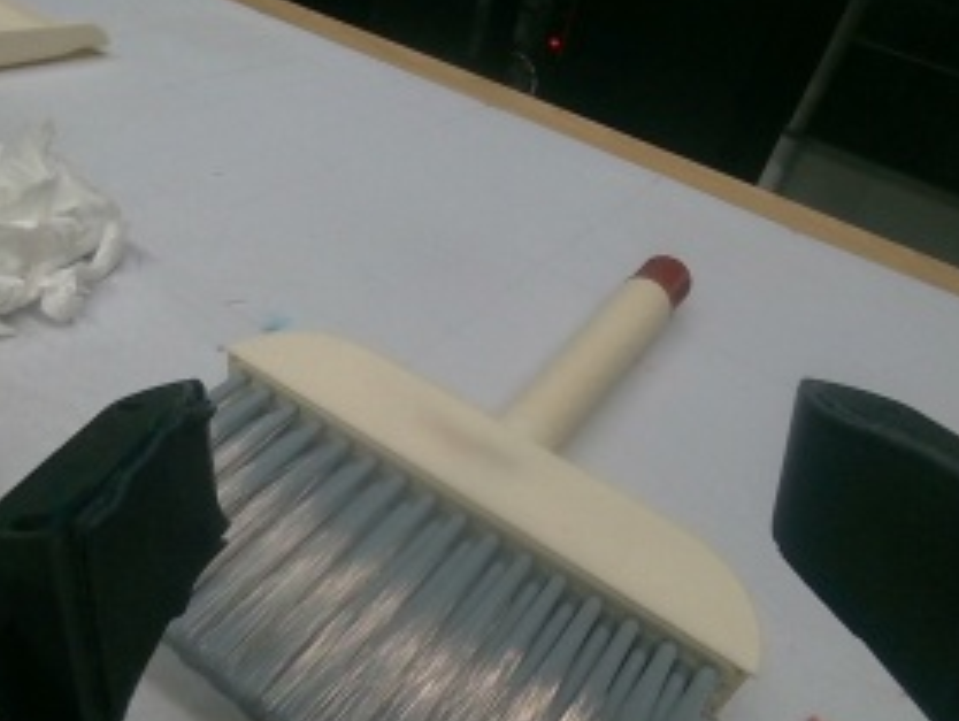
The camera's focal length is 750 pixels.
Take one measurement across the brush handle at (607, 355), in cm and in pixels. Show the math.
Physical size ≈ 2.1 cm
Edges: (581, 332), (624, 371)
Size in pixels = √((624 - 581)² + (371 - 332)²) = 58 px
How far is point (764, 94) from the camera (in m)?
1.543
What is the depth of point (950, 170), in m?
1.414
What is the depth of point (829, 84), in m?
1.452
